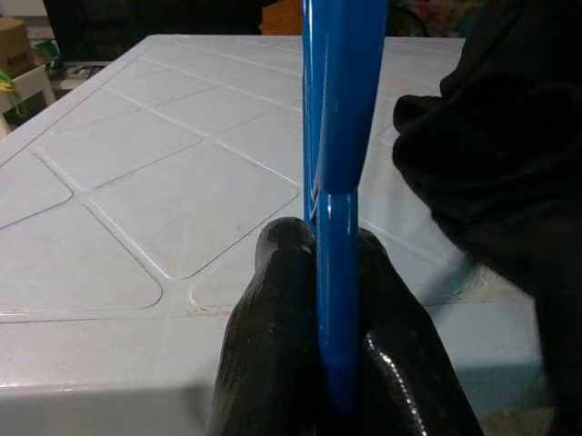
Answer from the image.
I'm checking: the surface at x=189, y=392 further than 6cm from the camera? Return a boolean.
True
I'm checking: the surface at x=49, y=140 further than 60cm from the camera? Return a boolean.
False
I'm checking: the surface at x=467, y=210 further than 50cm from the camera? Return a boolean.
False
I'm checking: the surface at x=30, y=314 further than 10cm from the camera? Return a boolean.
True
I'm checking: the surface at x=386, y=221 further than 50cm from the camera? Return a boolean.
False
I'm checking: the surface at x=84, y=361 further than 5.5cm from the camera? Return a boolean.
True
